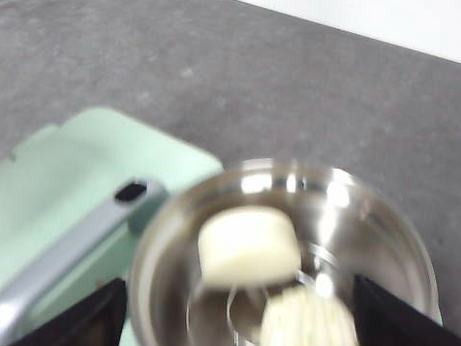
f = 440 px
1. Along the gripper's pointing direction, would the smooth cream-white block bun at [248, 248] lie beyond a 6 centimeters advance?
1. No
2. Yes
2.
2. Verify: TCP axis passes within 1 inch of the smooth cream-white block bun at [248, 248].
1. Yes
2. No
2.
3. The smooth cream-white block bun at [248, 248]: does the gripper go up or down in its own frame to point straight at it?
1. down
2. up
1.
